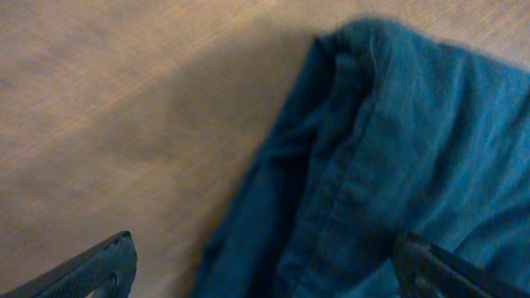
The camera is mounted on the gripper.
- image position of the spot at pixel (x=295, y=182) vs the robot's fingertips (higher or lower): higher
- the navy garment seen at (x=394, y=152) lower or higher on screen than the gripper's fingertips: higher
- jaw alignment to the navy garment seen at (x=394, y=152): 5.0 centimetres right, then 2.6 centimetres up
